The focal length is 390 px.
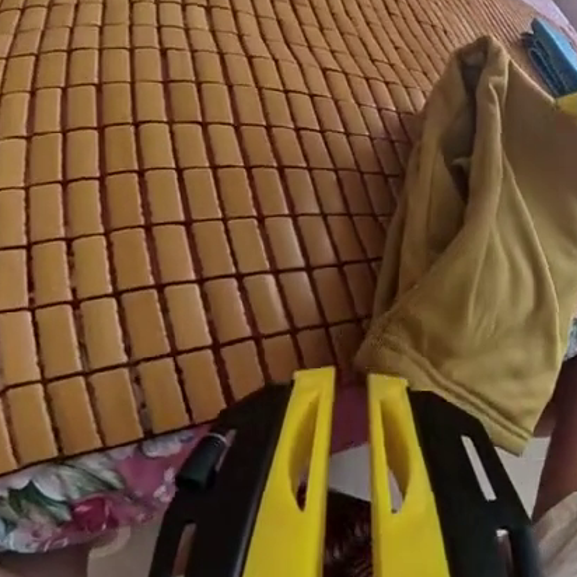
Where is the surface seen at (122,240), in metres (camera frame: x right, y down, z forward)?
(-0.092, -0.029, 0.215)

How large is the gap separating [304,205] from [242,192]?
43mm

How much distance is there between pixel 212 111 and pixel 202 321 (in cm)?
15.2

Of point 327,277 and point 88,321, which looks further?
point 327,277

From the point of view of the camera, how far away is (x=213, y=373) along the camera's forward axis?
0.685ft

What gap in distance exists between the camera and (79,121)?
0.756ft

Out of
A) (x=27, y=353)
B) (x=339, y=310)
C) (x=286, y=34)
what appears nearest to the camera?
(x=27, y=353)

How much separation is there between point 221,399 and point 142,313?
0.206 ft

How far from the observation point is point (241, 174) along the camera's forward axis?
0.260 meters

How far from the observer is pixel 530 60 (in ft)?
2.044

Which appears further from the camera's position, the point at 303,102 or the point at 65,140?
the point at 303,102

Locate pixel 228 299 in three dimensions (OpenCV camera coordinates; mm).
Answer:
(-34, 5, 228)

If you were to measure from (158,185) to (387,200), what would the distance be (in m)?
0.164

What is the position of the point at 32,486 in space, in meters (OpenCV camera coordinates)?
(-0.133, 0.089, 0.160)

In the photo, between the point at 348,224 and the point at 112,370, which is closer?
the point at 112,370

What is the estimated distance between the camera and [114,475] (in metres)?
0.179

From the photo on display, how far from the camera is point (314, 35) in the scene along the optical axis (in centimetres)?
34.7

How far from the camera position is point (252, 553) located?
0.205 ft

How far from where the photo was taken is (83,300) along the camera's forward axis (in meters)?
0.196

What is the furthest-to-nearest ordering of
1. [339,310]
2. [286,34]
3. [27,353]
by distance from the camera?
[286,34] → [339,310] → [27,353]

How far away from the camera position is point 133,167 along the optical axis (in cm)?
23.2

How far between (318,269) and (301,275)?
0.013 metres

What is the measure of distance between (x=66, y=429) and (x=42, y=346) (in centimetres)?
4.2
